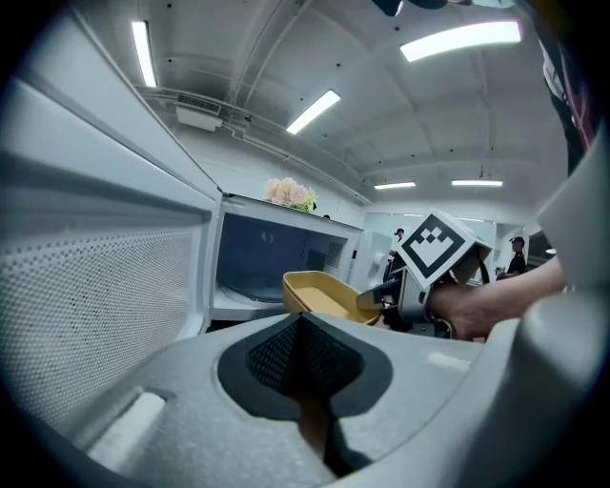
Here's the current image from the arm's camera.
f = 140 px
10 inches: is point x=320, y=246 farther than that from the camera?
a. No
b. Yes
b.
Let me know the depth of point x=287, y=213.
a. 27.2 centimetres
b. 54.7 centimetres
a.
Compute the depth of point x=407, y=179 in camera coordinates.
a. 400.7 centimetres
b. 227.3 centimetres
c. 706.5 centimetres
a.
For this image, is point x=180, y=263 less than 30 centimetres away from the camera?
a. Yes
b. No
a.
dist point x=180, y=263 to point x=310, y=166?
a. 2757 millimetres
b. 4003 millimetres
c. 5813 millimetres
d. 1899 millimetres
b.
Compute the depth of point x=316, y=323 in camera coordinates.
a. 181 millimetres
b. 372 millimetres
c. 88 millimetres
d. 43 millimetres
c.
